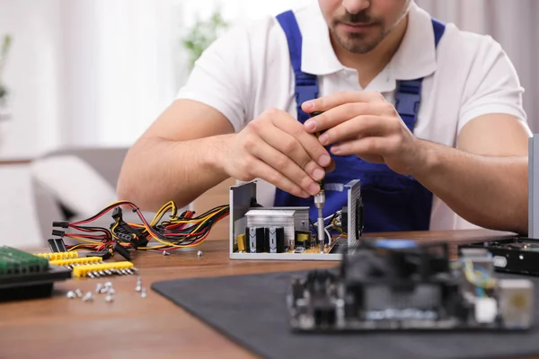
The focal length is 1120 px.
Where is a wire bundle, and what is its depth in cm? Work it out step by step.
Position in the image: (144, 230)
Edge pixels: (54, 233), (226, 215)
Span in the image = sqrt((226 - 54)**2 + (233 - 215)**2) = 173 px
Actual span ~ 23.0 cm
Depth = focal length * actual span / span in the image = 1120 * 23.0 / 173 = 148.9 cm
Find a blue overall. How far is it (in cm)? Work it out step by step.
Position in the image: (375, 178)
Edge pixels: (290, 11), (398, 230)
Span in the image = sqrt((398 - 290)**2 + (230 - 11)**2) = 244 px
Actual span ~ 39.8 cm
Depth = focal length * actual span / span in the image = 1120 * 39.8 / 244 = 182.7 cm
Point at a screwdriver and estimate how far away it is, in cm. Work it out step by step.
Position in the image: (320, 199)
Edge pixels: (316, 111), (322, 251)
Span in the image = sqrt((322 - 316)**2 + (251 - 111)**2) = 140 px
Actual span ~ 17.4 cm
Depth = focal length * actual span / span in the image = 1120 * 17.4 / 140 = 139.2 cm
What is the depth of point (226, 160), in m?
1.54
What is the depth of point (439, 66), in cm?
192.9
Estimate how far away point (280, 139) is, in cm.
142.7
